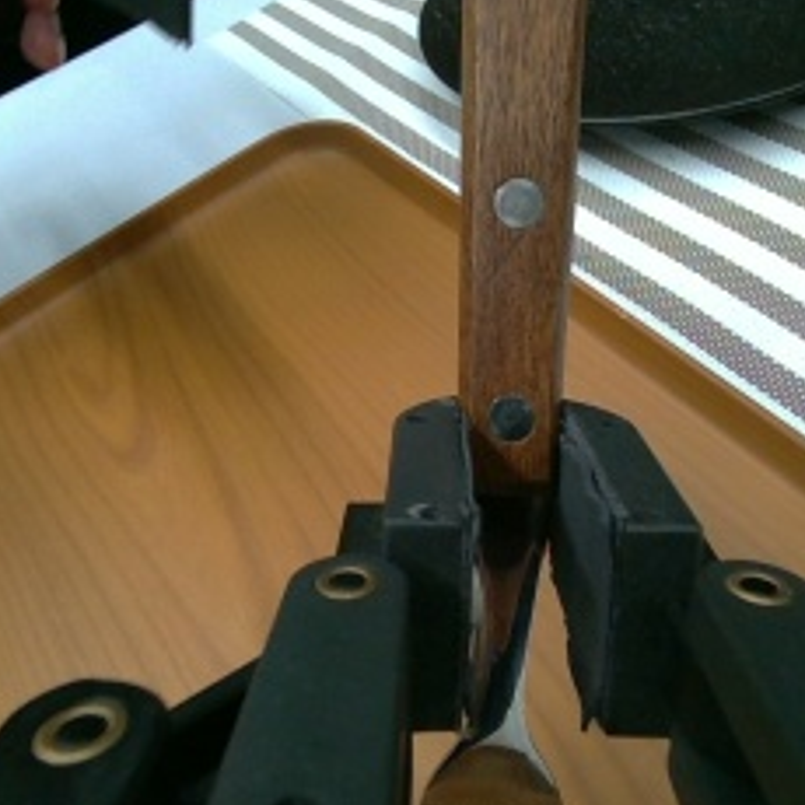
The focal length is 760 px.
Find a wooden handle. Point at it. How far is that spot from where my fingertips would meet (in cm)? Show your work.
Where the fingertips would meet: pixel (493, 450), depth ~ 11.2 cm
Wooden handle: pixel (509, 113), depth ~ 8.3 cm
Forward = object depth - fingertip depth = 8.3 - 11.2 = -2.9 cm
Right of the fingertips ~ 0.0 cm
Down from the fingertips ~ -3.9 cm
Straight-line distance = sqrt(forward**2 + right**2 + down**2) = sqrt((-2.9)**2 + 0.0**2 + (-3.9)**2) = 4.9 cm
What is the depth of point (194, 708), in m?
0.063
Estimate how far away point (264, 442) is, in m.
0.245
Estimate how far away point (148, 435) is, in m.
0.258
